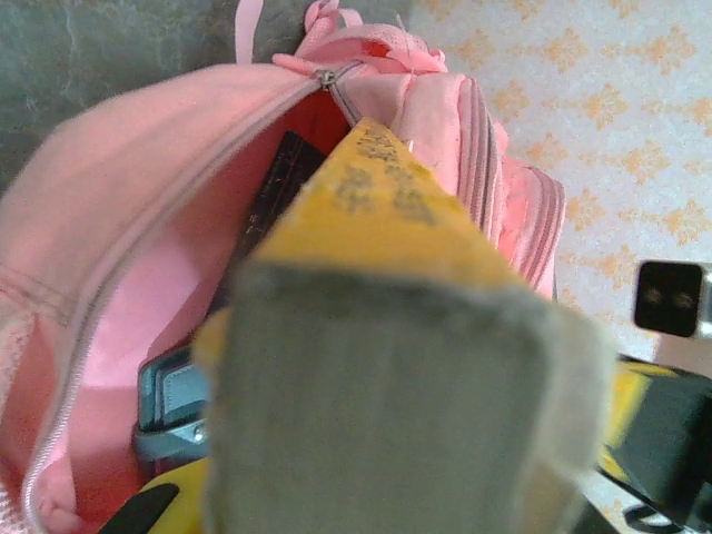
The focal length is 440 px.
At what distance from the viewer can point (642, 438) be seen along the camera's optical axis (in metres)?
0.19

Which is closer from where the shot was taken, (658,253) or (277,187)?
(277,187)

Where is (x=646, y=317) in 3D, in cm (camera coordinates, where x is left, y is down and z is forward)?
(-17.1, 2.9, 25.0)

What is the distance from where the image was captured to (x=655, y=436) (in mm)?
191

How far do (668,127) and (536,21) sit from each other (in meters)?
0.23

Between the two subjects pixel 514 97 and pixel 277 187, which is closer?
pixel 277 187

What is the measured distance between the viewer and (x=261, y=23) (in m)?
0.34

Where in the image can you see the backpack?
[122,223]

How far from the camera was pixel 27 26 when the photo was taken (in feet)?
0.63

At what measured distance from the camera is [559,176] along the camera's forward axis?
2.011 feet

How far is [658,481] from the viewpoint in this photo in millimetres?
193

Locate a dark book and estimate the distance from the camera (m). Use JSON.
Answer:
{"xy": [280, 184], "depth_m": 0.287}

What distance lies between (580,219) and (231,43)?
51.0 cm

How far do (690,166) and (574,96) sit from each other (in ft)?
0.56

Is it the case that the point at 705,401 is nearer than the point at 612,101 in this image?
Yes

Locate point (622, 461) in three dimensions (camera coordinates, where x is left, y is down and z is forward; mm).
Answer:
(-118, 83, 187)

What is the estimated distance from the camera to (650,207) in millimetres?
574

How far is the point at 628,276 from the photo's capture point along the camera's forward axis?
0.59 meters

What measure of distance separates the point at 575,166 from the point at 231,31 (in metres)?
0.50
